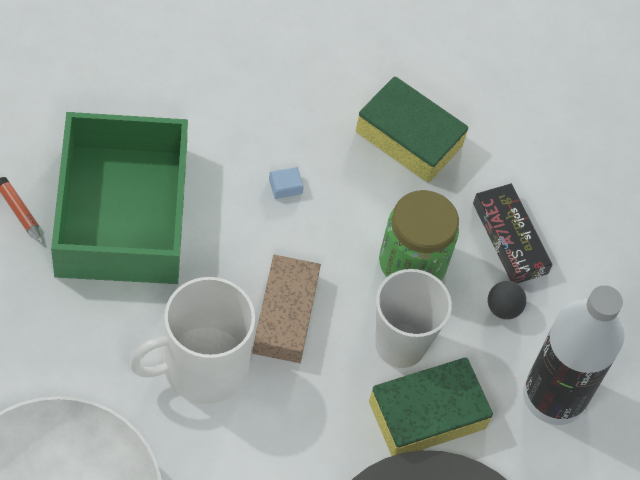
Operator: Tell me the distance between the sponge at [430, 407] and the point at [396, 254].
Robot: 16 centimetres
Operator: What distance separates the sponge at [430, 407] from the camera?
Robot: 155 centimetres
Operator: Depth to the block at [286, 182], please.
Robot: 168 centimetres
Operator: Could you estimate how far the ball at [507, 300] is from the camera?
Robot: 161 centimetres
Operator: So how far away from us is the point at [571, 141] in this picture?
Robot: 176 centimetres
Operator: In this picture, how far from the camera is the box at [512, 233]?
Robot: 167 centimetres
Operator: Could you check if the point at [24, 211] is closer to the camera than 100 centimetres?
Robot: no
